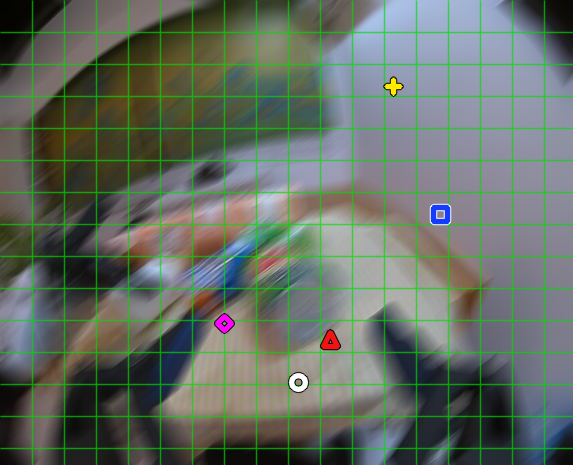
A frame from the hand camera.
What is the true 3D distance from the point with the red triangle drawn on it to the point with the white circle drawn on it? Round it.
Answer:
Approx. 6 cm.
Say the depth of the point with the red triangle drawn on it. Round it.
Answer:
Approx. 22 cm.
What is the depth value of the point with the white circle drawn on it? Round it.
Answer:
Approx. 18 cm.
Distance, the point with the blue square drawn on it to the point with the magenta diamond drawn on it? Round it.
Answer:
Approx. 96 cm.
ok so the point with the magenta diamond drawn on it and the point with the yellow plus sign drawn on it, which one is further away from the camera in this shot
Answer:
The point with the yellow plus sign drawn on it.
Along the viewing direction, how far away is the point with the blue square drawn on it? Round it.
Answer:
Approx. 80 cm.
